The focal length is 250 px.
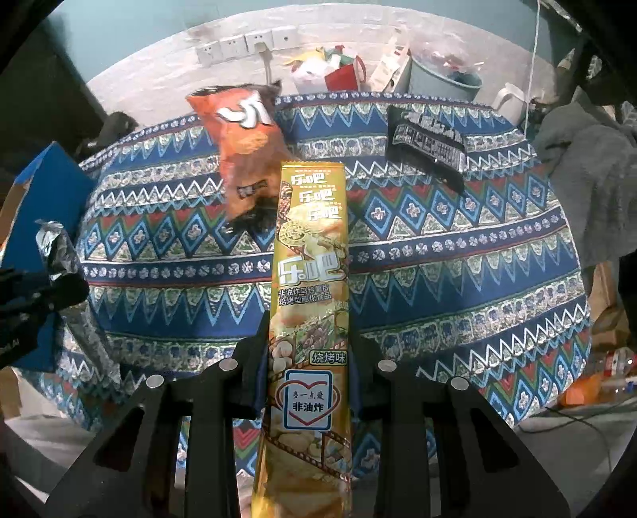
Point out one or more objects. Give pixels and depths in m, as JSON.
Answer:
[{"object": "dark flat packet", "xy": [430, 140], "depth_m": 0.216}]

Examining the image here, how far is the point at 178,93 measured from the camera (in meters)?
0.67

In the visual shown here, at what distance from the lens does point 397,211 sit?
0.22 metres

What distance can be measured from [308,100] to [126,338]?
32.9 centimetres

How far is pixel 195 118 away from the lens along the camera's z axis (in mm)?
259

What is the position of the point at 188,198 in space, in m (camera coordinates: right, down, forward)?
(-0.129, -0.064, 0.237)

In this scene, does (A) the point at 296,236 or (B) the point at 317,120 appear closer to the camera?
(A) the point at 296,236

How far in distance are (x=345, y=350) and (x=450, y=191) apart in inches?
8.62

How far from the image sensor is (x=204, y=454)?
1.64 inches

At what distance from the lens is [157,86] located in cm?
61.1

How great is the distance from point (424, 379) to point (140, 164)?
355mm

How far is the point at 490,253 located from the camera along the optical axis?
19.4 centimetres

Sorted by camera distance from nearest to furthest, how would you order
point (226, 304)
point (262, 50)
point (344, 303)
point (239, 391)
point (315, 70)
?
point (239, 391), point (344, 303), point (226, 304), point (315, 70), point (262, 50)

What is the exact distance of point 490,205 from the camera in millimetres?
210

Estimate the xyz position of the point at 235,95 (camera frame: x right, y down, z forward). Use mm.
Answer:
(-63, -141, 173)

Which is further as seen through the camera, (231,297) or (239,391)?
(231,297)

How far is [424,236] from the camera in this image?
21.1 centimetres

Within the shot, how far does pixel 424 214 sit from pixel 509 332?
0.474 ft
